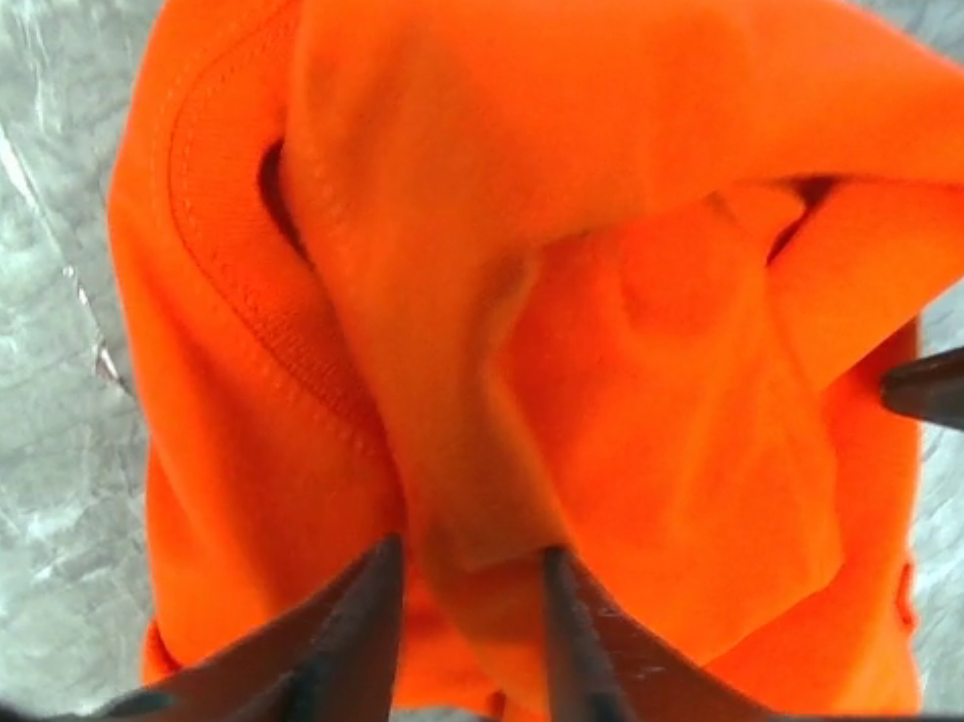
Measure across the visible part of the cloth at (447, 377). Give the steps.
Physical size ~ 17.4 cm
Edge pixels: (120, 297), (916, 492)
Size in the image = sqrt((916 - 120)**2 + (492 - 297)**2) = 820 px
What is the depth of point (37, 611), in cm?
16.7
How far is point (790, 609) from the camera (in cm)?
18.1
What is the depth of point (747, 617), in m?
0.172
